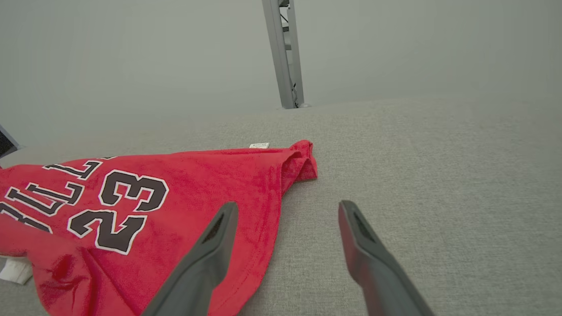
The Euclidean distance from the surface at [251, 235] to the surface at [29, 271] measures 8.9 inches.
The surface at [290, 176] is at a depth of 9.2 inches.
The image puts the surface at [127, 261] at a depth of 8.1 inches.
Measured from the camera, the surface at [126, 53] sits behind the surface at [29, 271] by 17.7 inches.
Of the surface at [40, 204] and the surface at [426, 290], the one nearer the lens is the surface at [426, 290].
The surface at [251, 235] is at a depth of 7.9 inches.
